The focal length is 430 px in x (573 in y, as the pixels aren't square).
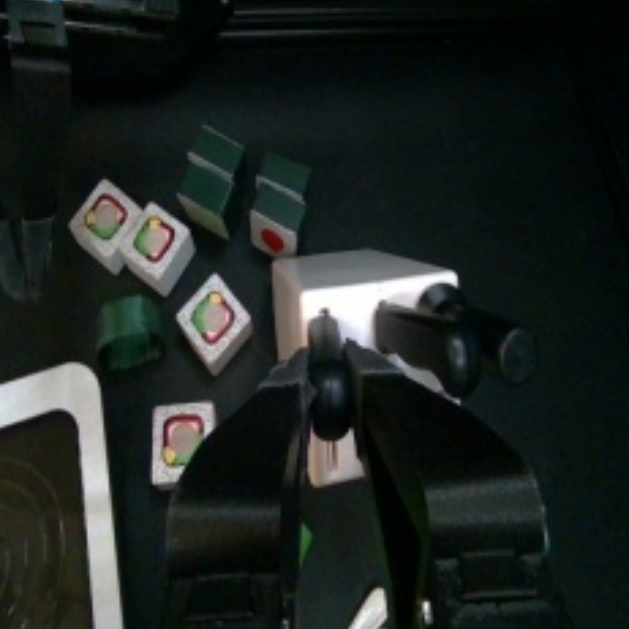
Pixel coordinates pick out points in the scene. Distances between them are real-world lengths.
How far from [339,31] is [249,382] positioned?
0.27 m

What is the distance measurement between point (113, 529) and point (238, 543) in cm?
19.7

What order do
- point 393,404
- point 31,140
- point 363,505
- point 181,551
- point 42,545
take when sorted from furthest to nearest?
point 363,505
point 42,545
point 31,140
point 393,404
point 181,551

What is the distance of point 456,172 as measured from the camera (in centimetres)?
36.9

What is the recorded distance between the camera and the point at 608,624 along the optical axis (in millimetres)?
270

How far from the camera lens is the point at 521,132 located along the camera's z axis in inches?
15.46

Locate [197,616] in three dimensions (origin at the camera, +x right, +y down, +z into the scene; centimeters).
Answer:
(-1.9, 3.7, 6.9)

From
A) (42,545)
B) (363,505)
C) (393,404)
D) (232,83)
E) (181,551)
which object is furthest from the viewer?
(232,83)

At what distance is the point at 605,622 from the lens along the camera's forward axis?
27.0cm

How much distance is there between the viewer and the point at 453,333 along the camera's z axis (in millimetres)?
132

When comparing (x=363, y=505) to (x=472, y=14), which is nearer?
(x=363, y=505)

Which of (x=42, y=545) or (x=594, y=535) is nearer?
(x=42, y=545)

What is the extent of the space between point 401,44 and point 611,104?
0.20 meters

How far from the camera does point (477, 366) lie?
130 millimetres

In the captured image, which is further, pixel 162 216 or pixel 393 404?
pixel 162 216

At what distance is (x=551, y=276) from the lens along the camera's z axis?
347 millimetres

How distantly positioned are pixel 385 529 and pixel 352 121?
313 millimetres

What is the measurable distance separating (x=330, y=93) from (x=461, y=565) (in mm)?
358

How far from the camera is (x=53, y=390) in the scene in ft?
0.82

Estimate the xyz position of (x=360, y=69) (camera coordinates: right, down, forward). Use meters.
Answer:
(0.043, -0.170, 0.395)

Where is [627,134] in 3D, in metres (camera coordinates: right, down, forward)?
(0.277, -0.119, 0.379)

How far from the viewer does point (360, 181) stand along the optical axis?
1.164 ft

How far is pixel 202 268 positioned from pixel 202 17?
17.2 centimetres
